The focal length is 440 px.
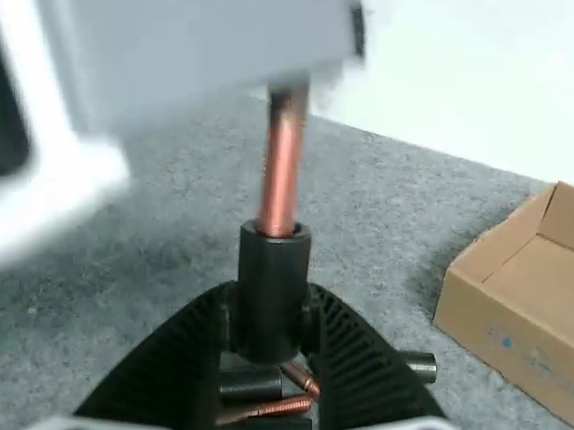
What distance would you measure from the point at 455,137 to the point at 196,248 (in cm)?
30.2

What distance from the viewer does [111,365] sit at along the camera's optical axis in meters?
0.269

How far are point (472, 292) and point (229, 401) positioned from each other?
5.95 inches

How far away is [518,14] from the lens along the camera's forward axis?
0.389 meters

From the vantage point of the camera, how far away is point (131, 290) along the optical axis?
319 mm

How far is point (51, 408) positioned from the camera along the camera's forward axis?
0.245 meters

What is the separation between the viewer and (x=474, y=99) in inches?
17.57

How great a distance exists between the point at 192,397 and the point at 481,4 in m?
0.436

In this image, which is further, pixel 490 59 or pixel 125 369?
pixel 490 59

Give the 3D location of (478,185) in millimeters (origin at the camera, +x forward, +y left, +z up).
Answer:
(437, -190, 29)

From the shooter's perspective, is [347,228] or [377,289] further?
[347,228]

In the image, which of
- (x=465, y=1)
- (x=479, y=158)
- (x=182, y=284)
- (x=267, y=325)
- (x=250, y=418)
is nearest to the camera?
(x=267, y=325)

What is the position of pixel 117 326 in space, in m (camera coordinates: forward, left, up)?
(0.293, 0.110, -0.073)

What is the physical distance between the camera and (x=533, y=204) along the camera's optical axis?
1.082ft

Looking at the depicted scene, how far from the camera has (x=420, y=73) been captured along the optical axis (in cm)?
46.5

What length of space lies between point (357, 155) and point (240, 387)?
0.307m

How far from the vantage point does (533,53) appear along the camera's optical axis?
1.302 feet

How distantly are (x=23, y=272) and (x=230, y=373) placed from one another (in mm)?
189

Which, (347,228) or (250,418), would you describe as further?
(347,228)

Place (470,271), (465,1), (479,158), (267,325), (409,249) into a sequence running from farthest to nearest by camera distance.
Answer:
1. (479,158)
2. (465,1)
3. (409,249)
4. (470,271)
5. (267,325)

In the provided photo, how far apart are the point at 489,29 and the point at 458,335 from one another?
0.290 metres

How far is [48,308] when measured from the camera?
1.001ft

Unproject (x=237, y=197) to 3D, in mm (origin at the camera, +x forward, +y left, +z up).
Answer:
(419, 46, 17)
